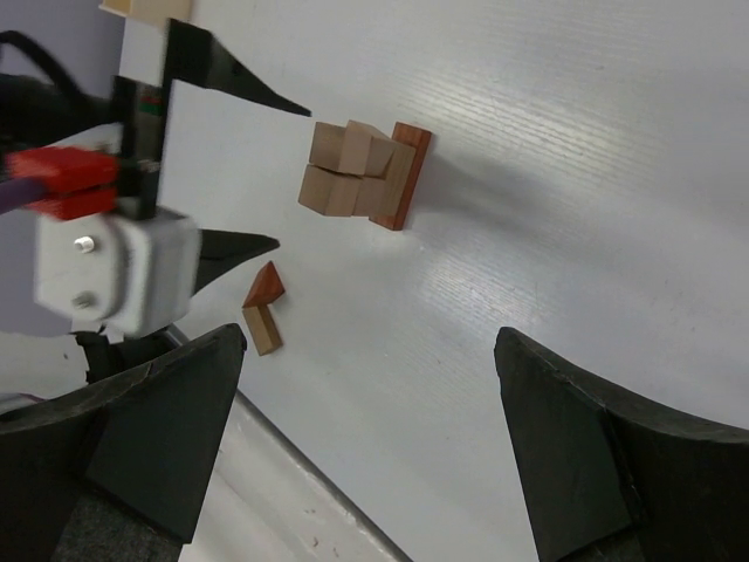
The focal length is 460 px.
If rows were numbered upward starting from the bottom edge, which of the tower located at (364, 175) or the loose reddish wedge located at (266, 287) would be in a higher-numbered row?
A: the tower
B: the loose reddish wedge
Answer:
A
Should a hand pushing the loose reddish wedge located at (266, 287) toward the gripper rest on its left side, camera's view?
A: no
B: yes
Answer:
B
